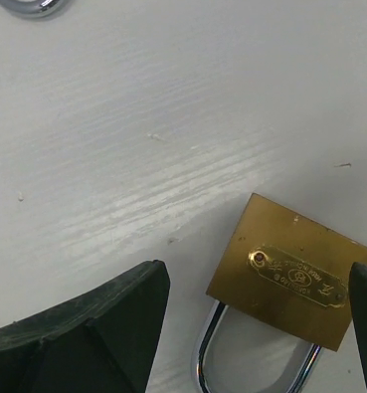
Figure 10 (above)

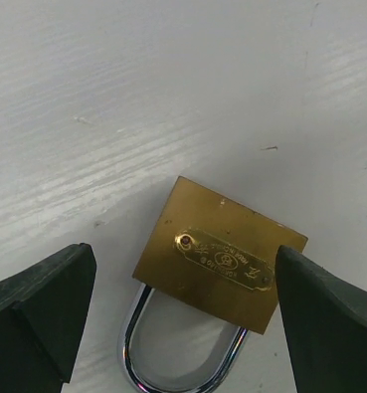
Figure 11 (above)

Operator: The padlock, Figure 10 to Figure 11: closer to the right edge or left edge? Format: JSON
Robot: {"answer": "left edge"}
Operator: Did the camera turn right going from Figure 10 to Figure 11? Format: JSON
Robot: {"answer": "yes"}
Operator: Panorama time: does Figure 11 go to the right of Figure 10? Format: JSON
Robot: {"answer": "yes"}
